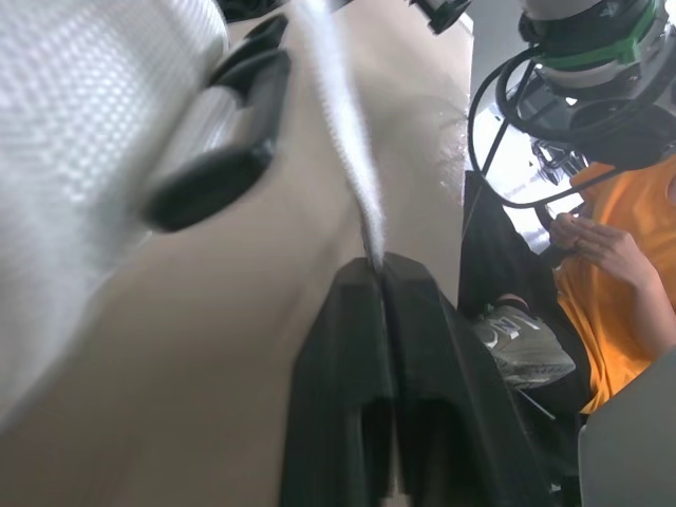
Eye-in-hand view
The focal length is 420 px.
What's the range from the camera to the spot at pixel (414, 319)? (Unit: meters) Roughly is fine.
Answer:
0.07
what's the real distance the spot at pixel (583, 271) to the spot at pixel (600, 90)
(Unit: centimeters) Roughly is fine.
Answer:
70
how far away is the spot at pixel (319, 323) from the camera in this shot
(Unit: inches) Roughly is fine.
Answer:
3
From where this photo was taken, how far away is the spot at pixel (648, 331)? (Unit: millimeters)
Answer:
746
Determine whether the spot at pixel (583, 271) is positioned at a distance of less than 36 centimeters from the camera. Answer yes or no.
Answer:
No
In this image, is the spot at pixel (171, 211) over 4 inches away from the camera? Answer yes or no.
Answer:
No
